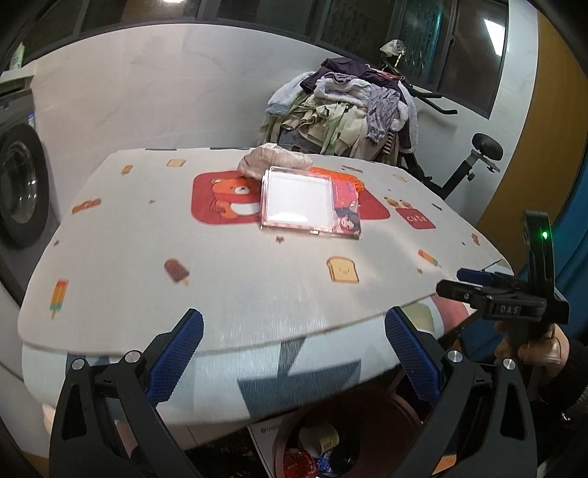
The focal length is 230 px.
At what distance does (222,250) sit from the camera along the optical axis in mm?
270

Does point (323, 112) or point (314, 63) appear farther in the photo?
point (314, 63)

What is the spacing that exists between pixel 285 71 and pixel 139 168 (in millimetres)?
1063

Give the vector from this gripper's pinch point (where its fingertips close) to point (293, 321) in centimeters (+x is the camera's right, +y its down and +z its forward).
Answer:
(0.2, 4.3, 8.7)

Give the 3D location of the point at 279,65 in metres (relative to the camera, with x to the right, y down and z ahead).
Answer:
(-0.071, -0.987, 0.964)

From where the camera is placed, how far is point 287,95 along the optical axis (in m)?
0.976

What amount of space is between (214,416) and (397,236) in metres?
0.382

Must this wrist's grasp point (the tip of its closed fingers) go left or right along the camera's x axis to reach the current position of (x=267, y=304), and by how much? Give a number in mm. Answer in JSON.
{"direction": "left", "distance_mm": 25}

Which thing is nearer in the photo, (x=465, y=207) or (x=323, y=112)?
(x=323, y=112)

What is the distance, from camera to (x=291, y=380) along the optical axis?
0.174m

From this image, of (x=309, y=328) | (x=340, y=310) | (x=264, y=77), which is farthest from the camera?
(x=264, y=77)

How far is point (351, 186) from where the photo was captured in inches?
14.75

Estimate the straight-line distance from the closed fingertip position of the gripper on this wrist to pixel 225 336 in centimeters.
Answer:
9.9

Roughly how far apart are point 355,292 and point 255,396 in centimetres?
16.5

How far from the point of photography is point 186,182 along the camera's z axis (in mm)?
378

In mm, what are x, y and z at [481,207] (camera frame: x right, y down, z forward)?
(1213, -234, 1064)

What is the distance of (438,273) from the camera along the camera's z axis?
32.6 centimetres

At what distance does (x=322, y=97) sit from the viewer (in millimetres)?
856

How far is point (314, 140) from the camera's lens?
0.906 m

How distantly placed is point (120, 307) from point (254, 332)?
0.143m

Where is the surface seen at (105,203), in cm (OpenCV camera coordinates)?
(-31.4, -6.9, 28.0)

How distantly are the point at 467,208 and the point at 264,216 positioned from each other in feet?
4.810

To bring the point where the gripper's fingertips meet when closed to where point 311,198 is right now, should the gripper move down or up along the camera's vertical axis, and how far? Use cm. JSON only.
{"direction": "up", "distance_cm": 10.5}

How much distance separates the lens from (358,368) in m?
0.195

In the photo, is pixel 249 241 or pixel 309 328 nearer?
pixel 309 328

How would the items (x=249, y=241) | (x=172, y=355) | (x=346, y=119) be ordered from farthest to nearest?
(x=346, y=119) > (x=249, y=241) > (x=172, y=355)

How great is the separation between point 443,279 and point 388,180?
0.490m
